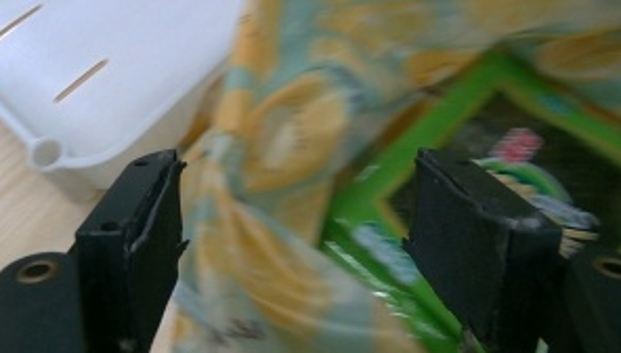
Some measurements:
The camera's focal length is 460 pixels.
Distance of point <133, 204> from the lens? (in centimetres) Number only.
7.5

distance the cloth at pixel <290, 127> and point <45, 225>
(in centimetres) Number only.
12.5

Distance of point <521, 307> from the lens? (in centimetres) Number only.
7.7

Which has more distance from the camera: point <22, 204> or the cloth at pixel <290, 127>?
point <22, 204>

